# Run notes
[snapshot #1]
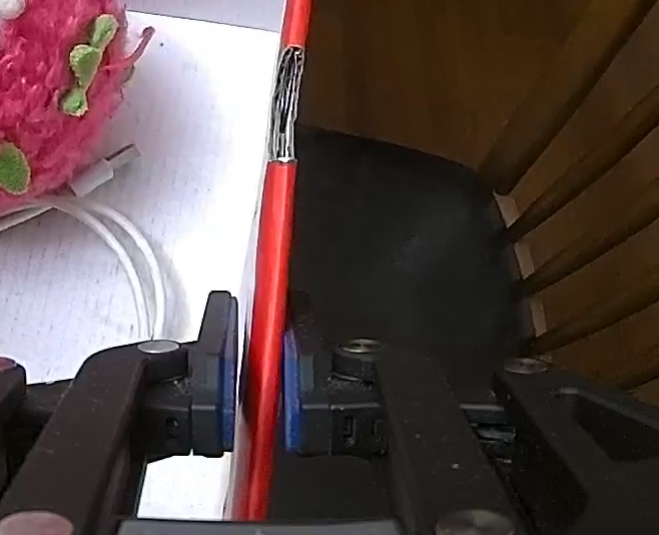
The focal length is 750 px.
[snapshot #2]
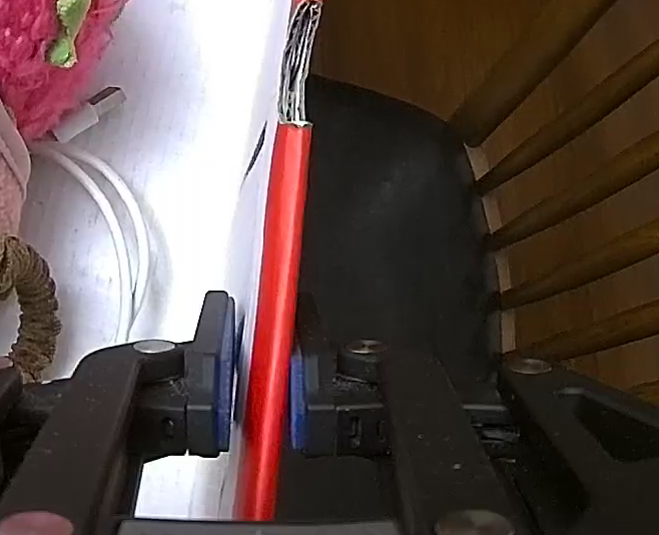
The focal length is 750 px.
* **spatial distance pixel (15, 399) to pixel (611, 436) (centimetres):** 7
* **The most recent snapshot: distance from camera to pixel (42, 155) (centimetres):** 22
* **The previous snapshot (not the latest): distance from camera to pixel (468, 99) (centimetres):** 124
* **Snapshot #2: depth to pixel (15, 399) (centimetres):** 8
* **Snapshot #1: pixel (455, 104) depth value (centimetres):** 123
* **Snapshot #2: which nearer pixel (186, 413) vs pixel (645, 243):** pixel (186, 413)
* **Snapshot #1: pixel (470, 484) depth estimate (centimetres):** 7
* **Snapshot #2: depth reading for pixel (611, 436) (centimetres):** 8
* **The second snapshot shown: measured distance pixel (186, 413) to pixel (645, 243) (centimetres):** 40
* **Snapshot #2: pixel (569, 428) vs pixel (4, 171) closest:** pixel (569, 428)
